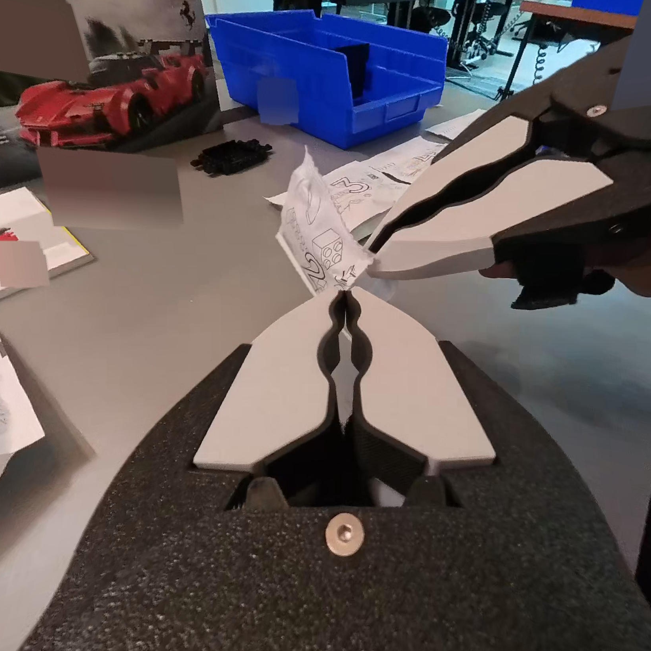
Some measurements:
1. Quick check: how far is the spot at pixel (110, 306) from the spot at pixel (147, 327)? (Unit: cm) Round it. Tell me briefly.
roughly 4 cm
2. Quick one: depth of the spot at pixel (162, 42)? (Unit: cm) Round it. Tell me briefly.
Looks like 34 cm.
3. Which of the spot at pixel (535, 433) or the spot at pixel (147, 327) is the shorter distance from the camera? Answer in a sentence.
It looks like the spot at pixel (535, 433) is nearer.
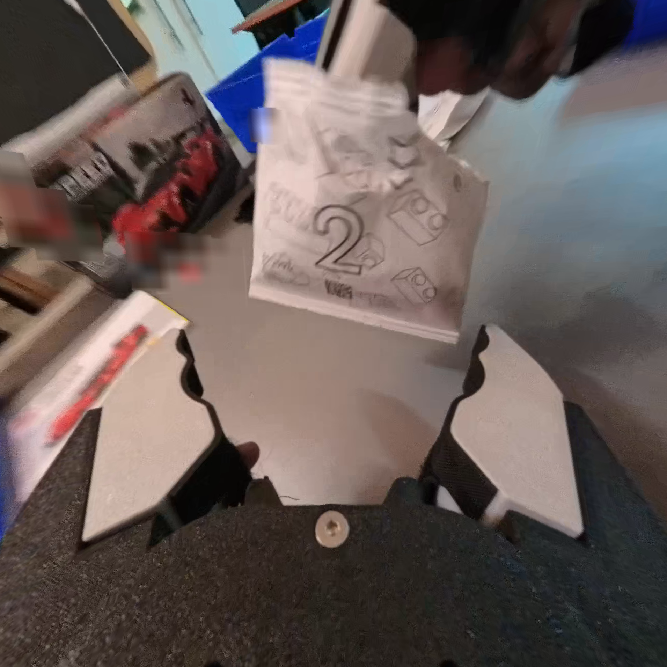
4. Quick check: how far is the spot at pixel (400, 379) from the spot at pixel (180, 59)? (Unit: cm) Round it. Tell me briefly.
roughly 534 cm
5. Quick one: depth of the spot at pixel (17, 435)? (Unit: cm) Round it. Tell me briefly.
Looks like 29 cm.
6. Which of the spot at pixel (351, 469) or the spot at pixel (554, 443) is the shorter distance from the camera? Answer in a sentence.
It looks like the spot at pixel (554, 443) is nearer.
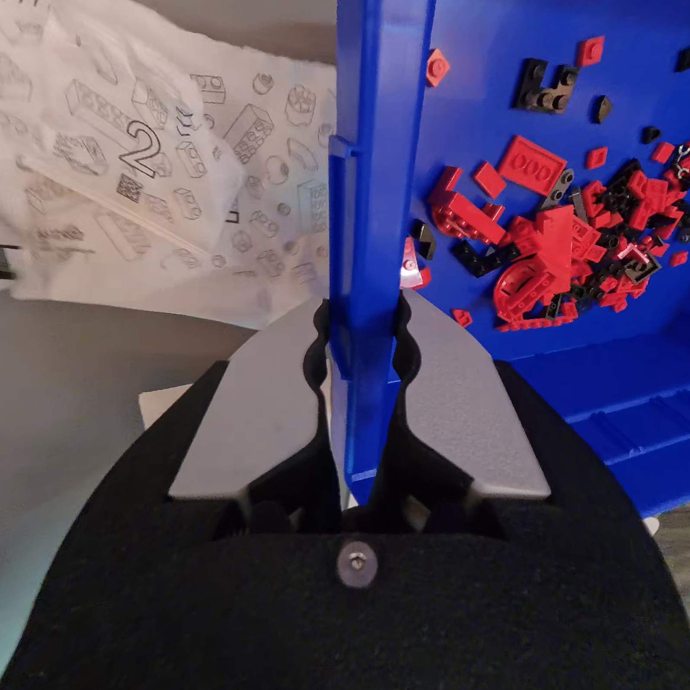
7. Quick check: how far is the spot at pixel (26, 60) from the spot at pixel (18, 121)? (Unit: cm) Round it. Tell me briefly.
roughly 3 cm
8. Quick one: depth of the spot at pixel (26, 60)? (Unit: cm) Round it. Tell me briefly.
Looks like 16 cm.
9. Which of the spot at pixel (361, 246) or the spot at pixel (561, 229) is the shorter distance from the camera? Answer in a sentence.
It looks like the spot at pixel (361, 246) is nearer.
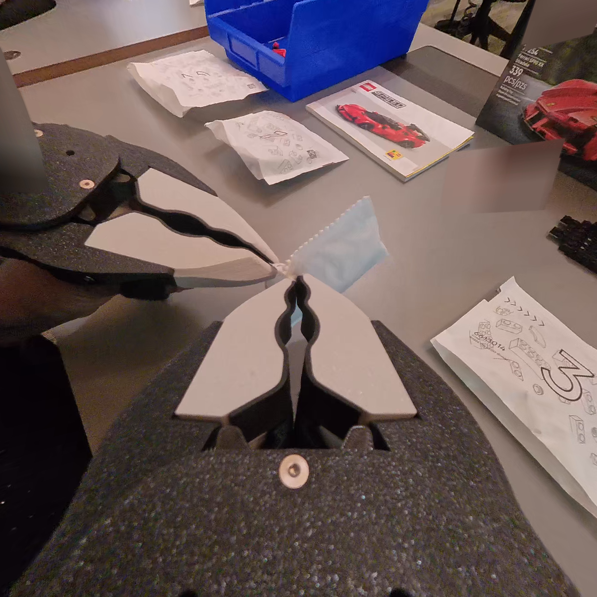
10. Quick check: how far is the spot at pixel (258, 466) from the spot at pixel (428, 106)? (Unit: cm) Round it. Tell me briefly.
roughly 50 cm
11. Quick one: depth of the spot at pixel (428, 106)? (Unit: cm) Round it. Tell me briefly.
Looks like 37 cm.
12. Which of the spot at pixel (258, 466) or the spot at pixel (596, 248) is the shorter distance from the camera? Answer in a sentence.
It looks like the spot at pixel (258, 466) is nearer.
